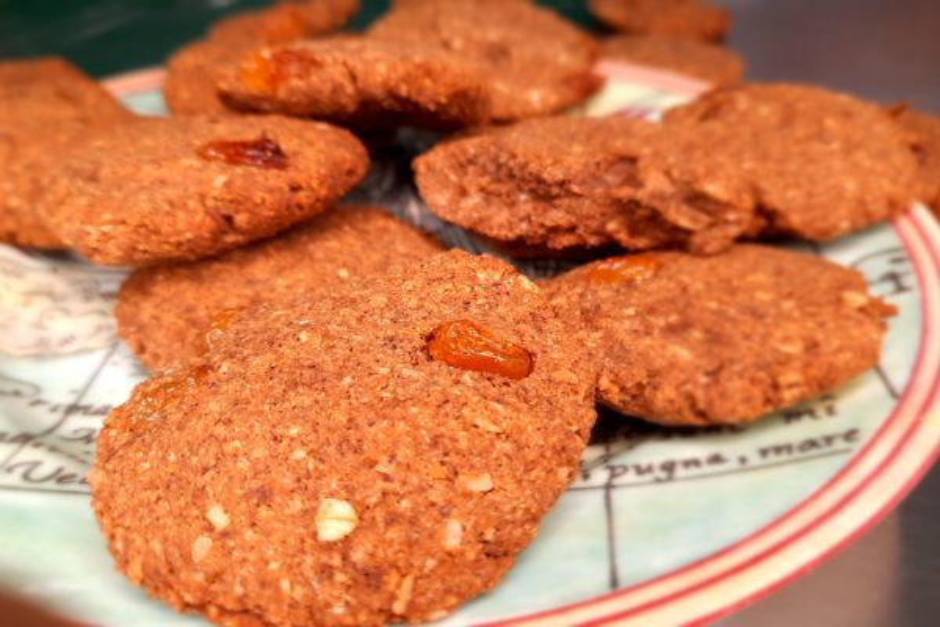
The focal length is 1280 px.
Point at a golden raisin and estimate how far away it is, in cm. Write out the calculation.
Position in the image: (478, 350)
Edges: (430, 336), (531, 367)
Size in the image = √((531 - 430)² + (367 - 336)²) = 106 px
True size ≈ 1.5 cm
Distance from the camera = focal length × true size / size in the image = 1280 × 1.5 / 106 = 18.1 cm
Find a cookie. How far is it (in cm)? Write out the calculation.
Position in the image: (719, 333)
Edges: (550, 298), (882, 333)
Size in the image = √((882 - 550)² + (333 - 298)²) = 334 px
True size ≈ 5.2 cm
Distance from the camera = focal length × true size / size in the image = 1280 × 5.2 / 334 = 19.9 cm
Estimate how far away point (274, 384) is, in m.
0.17
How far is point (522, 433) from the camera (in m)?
0.17
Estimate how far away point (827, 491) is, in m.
0.18
